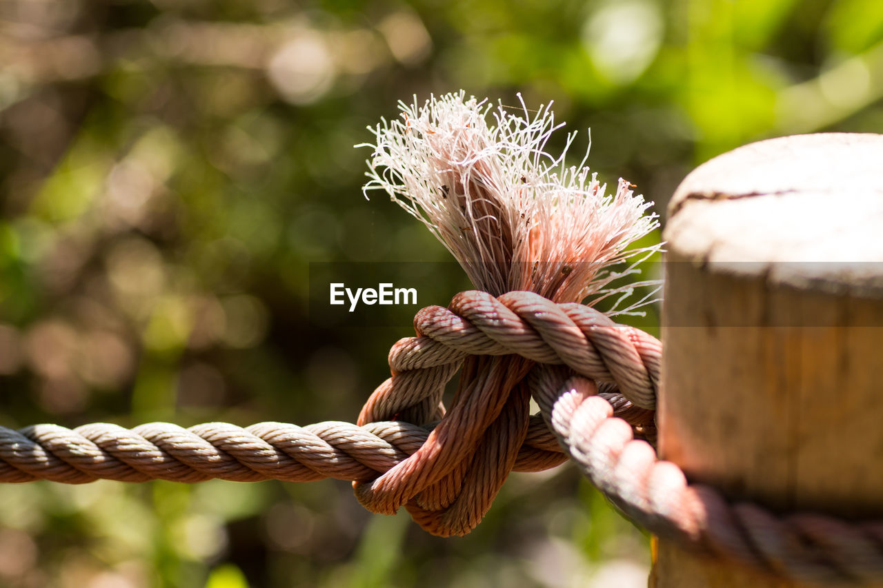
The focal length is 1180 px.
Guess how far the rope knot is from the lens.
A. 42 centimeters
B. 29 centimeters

B.

